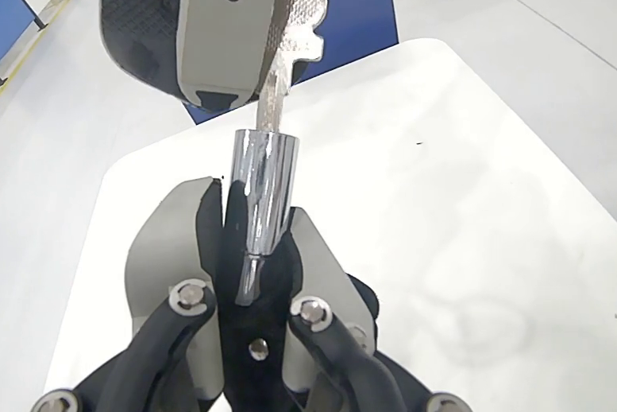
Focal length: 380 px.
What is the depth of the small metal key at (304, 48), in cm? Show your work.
Physical size ≈ 1.3 cm
Edges: (279, 44), (323, 52)
Size in the image = sqrt((323 - 279)^2 + (52 - 44)^2) = 45 px
Depth = focal length * physical size / size in the image = 380 * 1.3 / 45 = 11.0 cm
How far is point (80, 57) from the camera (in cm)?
328.5
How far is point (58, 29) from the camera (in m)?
4.378
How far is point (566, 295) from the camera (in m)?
0.289
